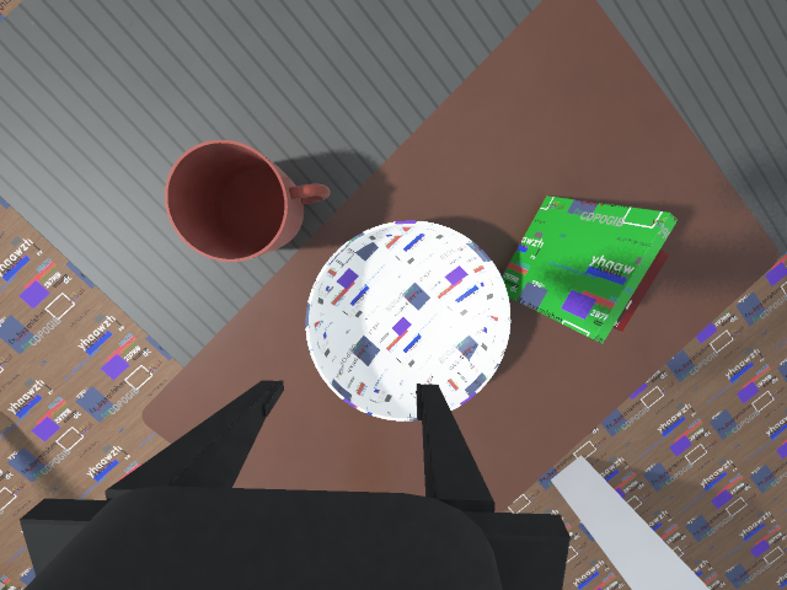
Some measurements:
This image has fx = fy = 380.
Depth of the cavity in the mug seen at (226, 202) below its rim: 10cm
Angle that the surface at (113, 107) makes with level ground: 0 degrees
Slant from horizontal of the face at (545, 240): 69 degrees
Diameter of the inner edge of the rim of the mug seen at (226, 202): 9cm
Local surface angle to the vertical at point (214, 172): 2 degrees
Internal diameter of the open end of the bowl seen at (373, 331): 19cm
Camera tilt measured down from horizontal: 79 degrees
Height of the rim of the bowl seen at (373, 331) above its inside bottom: 6cm
